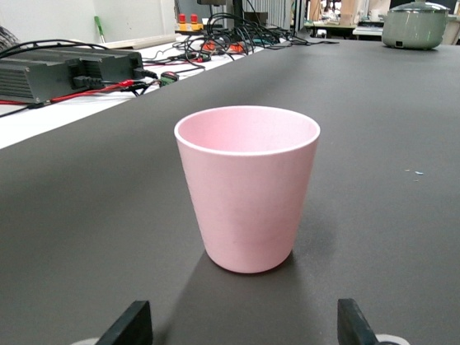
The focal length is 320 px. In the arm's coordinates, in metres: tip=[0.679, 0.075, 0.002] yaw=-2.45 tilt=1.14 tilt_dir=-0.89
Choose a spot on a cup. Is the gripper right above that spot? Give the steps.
Cup: pixel (248, 188)
Where the gripper would land: (246, 321)
Error right in the picture ~ 0.002 m
Error up in the picture ~ 0.020 m
Picture right, in the arm's axes = (cos(yaw), sin(yaw)) = (cos(-2.45), sin(-2.45)) = (-0.770, -0.638)
Picture up, in the arm's axes = (-sin(yaw), cos(yaw)) = (0.638, -0.770)
Move = error right * picture right + error up * picture up = 0.002 * (-0.770, -0.638) + 0.020 * (0.638, -0.770) = (0.011, -0.017) m
Target = tip + move = (0.679, 0.075) + (0.011, -0.017) = (0.690, 0.058) m
Distance to move = sqrt(0.011**2 + (-0.017)**2) = 0.02025 m
Lined up (within 0.02 m)? 0.02025 >= 0.02, so no
